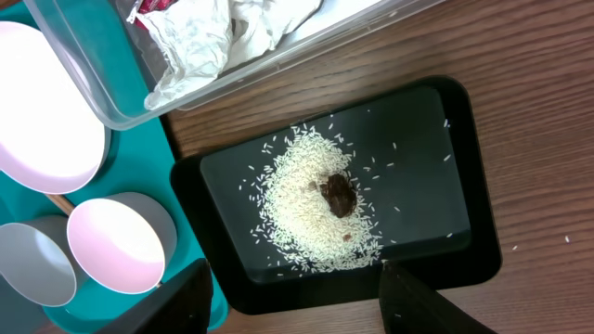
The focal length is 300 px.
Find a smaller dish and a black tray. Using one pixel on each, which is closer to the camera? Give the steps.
Smaller dish: pixel (121, 230), depth ≈ 34.6 cm
Black tray: pixel (433, 186), depth ≈ 28.1 cm
Compare the depths: 28.1 < 34.6
Closer: black tray
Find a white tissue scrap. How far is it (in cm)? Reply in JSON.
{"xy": [188, 28], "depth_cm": 23.2}
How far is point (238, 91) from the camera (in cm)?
29.3
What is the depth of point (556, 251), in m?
0.279
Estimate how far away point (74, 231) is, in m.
0.331
